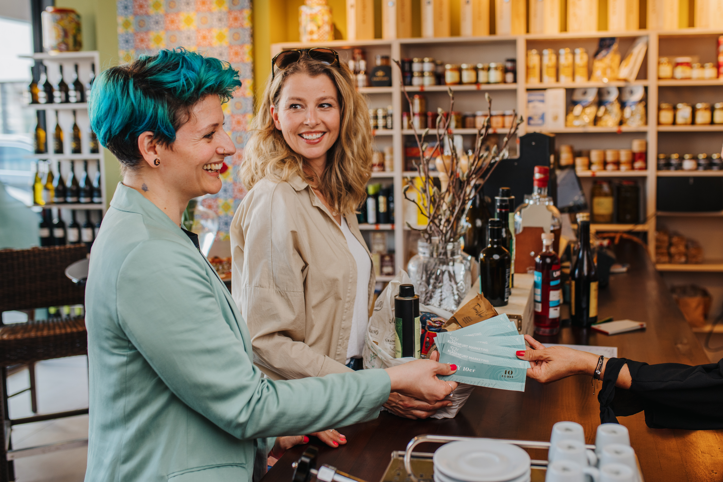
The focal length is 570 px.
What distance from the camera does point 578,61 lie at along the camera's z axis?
14.8 feet

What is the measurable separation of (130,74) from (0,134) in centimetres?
478

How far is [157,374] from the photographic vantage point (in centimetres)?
90

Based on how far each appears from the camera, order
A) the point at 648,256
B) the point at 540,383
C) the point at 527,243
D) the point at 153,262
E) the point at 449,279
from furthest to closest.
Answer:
the point at 648,256 > the point at 527,243 > the point at 449,279 > the point at 540,383 > the point at 153,262

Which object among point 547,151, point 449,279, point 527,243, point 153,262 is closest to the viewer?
point 153,262

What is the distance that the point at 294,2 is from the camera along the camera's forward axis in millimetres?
5156

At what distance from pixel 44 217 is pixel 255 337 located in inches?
177

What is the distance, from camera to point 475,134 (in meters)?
4.80

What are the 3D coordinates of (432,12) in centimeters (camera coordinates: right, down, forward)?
(58, -186, 464)

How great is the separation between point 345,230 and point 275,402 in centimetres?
85

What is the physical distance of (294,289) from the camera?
1.43m

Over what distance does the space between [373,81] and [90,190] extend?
8.83 feet

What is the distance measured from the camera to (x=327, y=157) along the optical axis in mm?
1830

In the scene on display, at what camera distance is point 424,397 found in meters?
1.11

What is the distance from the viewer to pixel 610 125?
4.52 m

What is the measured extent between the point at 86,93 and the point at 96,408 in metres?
4.73

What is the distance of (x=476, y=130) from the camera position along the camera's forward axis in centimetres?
461

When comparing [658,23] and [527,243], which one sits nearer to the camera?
[527,243]

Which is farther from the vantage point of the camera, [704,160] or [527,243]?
[704,160]

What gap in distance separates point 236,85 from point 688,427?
1.13 meters

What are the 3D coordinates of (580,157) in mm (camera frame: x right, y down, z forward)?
(1767, -671, 4586)

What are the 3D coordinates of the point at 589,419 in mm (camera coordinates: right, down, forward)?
(490, 385, 1225)
